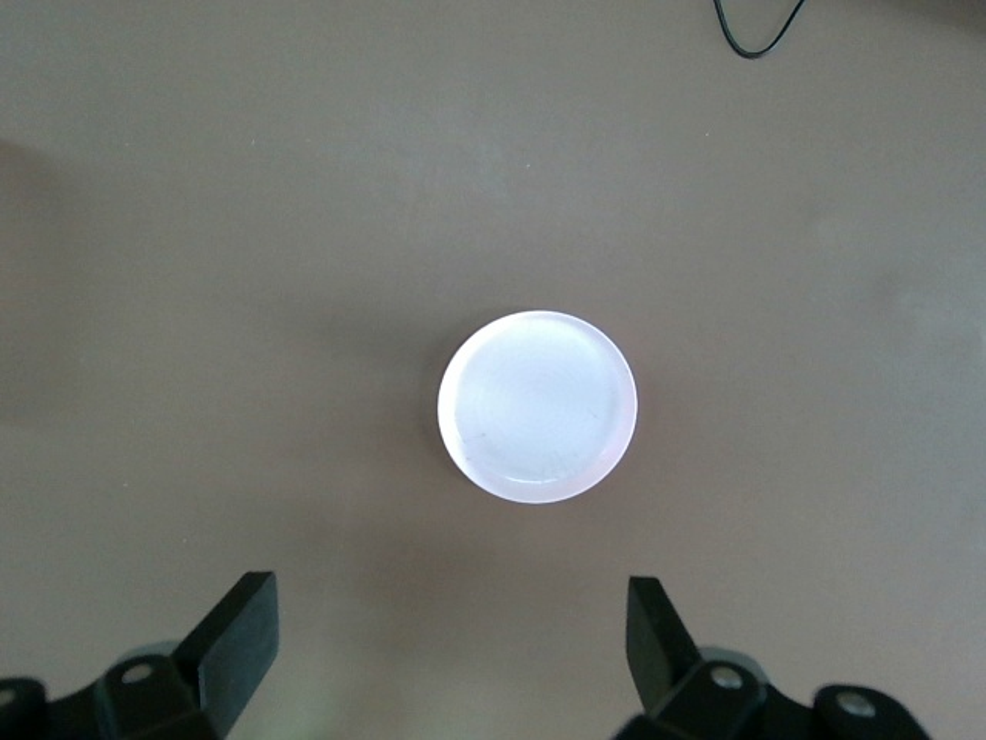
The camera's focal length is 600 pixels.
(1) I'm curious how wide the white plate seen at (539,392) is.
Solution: 18.5 centimetres or so.
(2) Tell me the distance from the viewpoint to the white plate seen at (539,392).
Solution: 56.6 centimetres, roughly.
